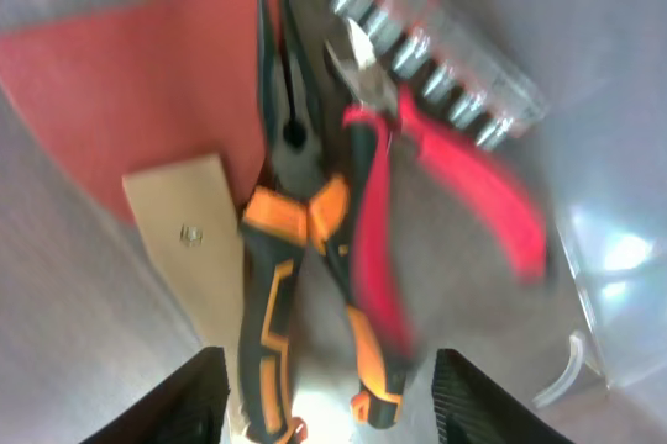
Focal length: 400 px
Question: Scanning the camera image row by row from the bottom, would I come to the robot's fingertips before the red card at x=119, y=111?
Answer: Yes.

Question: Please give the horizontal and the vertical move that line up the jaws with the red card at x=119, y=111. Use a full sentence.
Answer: To point right at the red card at x=119, y=111, I need to shift 7.1 centimeters left and 4.8 centimeters up.

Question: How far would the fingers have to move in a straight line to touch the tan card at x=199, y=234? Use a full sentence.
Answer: The gap between the jaw tips and the tan card at x=199, y=234 is about 6.9 centimeters.

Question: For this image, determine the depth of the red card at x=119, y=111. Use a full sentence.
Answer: The distance from the camera to the red card at x=119, y=111 is 13.6 centimeters.

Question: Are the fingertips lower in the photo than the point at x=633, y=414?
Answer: No.

